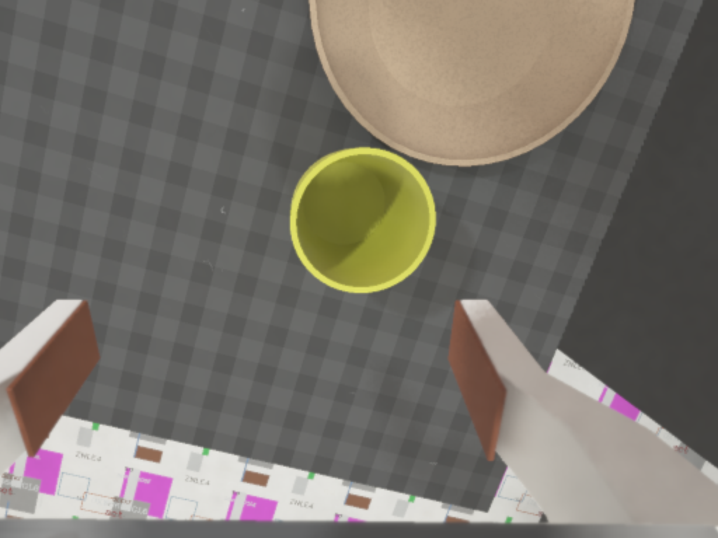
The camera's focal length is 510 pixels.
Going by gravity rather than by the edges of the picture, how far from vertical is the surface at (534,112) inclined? 61 deg.
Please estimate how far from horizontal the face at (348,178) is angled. 0 deg.
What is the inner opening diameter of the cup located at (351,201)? 55 mm.
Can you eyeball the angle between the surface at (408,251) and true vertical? 1 deg.
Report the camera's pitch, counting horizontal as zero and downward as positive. 74 deg.
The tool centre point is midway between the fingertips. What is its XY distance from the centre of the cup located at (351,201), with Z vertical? 35 mm.
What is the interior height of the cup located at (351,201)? 70 mm.
